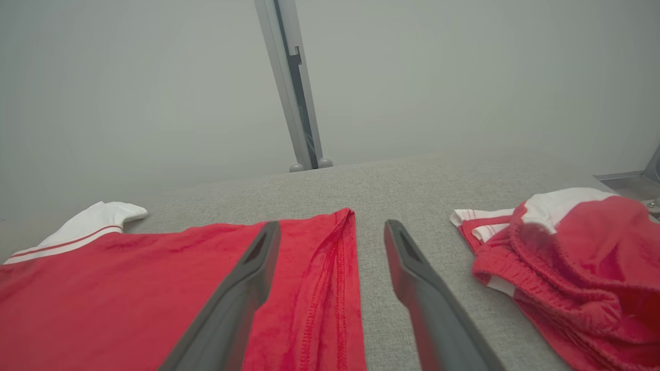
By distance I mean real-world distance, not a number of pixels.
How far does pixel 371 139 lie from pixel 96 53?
2.091 feet

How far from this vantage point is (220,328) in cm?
6.0

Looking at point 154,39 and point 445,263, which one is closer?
point 445,263

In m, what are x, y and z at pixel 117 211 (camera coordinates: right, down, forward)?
(-0.273, 0.033, 0.321)

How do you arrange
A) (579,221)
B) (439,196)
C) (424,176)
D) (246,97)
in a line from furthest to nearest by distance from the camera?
1. (246,97)
2. (424,176)
3. (439,196)
4. (579,221)

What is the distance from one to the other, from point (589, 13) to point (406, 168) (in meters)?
0.544

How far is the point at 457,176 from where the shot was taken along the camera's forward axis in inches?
12.27

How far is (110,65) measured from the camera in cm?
55.7

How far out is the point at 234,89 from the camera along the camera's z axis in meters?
0.591

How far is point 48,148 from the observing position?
640mm

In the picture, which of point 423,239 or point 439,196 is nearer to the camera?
point 423,239

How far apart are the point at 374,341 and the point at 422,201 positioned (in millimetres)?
162

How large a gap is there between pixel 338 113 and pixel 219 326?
1.995ft

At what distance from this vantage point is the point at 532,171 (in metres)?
0.305

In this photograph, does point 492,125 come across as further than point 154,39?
Yes

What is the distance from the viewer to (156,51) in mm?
548

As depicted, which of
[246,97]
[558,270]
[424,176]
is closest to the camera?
[558,270]

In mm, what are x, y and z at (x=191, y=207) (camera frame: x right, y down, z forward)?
(-181, 29, 332)

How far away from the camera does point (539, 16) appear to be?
51.2cm

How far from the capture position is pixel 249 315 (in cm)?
7.3

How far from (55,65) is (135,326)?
0.691 m

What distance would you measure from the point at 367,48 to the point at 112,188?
0.766m

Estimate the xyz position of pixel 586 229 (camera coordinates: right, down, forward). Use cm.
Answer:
(18.7, 3.1, 17.7)
